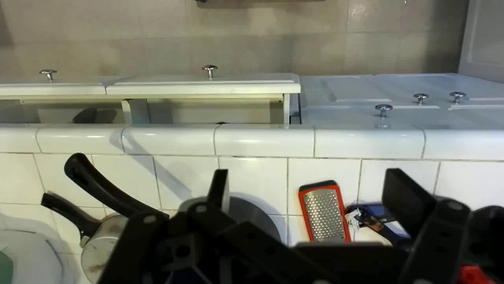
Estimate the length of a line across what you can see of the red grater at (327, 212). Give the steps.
Actual size: about 6.7 cm
Opposite edges: (304, 218), (344, 209)
Size in pixels = sqrt((344 - 304)^2 + (218 - 209)^2) = 41 px
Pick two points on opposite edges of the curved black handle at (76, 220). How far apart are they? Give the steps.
Actual size: about 11.5 cm
Opposite edges: (42, 199), (95, 232)
Size in pixels = sqrt((95 - 42)^2 + (232 - 199)^2) = 62 px
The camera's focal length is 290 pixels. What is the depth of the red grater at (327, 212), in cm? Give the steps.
Depth = focal length * actual size / size in pixels = 290 * 6.7 / 41 = 47.4 cm
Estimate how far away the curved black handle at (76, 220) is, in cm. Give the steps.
Depth = focal length * actual size / size in pixels = 290 * 11.5 / 62 = 53.8 cm
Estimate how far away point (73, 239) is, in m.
0.570
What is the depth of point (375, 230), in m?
0.457
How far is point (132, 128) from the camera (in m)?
0.476
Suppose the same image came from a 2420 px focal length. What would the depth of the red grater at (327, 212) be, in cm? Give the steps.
Depth = focal length * actual size / size in pixels = 2420 * 6.7 / 41 = 395.5 cm
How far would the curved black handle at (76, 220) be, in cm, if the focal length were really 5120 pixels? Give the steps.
Depth = focal length * actual size / size in pixels = 5120 * 11.5 / 62 = 949.7 cm
